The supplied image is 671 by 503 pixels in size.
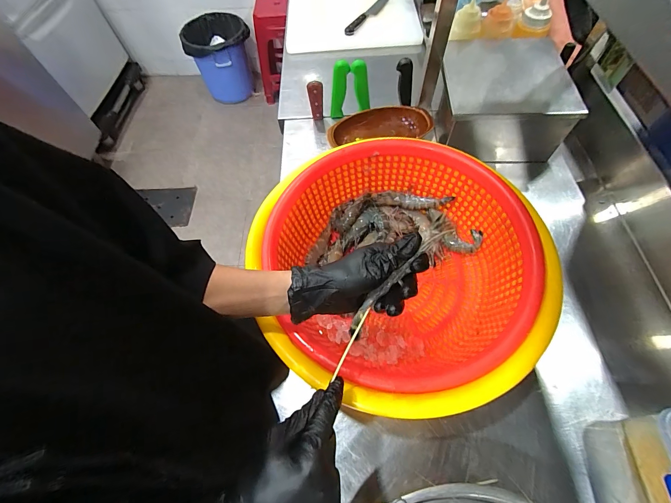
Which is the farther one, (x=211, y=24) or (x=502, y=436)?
(x=211, y=24)

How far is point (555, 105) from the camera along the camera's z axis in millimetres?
566

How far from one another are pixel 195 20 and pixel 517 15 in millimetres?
1841

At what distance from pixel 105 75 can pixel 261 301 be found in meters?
2.193

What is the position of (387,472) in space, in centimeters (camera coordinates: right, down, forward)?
(7.1, 30.3, 42.7)

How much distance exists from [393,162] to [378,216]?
0.098m

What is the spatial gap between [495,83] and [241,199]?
5.036 feet

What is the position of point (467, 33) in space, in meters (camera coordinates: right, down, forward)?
(0.289, -0.479, 0.686)

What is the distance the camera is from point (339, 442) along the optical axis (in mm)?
449

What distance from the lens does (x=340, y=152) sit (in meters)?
0.519

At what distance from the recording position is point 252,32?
187.9 cm

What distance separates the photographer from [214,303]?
0.343 meters

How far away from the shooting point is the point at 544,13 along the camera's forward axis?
650 millimetres

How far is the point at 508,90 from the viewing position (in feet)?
1.947

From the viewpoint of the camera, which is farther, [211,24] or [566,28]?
[211,24]

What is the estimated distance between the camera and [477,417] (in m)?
0.443

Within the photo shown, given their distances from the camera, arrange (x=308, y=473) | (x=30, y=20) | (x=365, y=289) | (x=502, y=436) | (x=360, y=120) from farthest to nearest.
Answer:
(x=30, y=20) > (x=360, y=120) > (x=502, y=436) > (x=365, y=289) > (x=308, y=473)

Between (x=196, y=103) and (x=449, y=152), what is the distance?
2093 mm

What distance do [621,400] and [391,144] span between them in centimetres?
52.0

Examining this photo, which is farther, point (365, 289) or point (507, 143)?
point (507, 143)

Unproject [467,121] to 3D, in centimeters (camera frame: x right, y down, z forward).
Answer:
(25.0, -24.6, 59.1)

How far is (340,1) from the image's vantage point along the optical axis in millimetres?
1177

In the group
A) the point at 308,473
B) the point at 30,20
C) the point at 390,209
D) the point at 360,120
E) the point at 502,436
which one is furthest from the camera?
the point at 30,20
